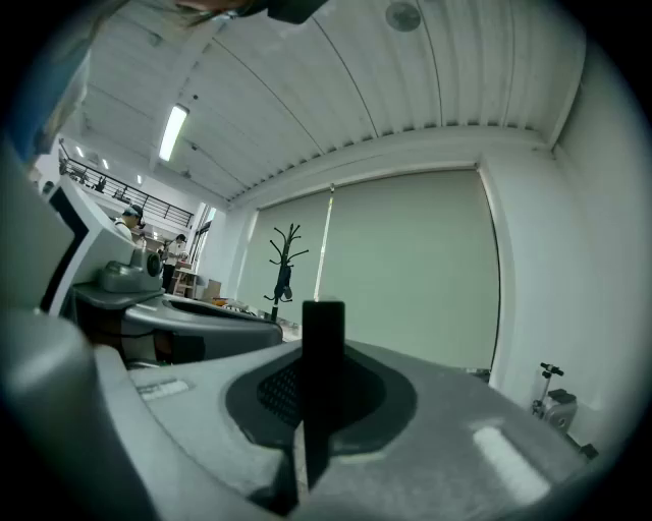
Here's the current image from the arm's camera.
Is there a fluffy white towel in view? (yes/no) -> no
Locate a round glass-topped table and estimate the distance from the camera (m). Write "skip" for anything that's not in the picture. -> skip
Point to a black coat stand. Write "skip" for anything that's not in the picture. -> (282, 267)
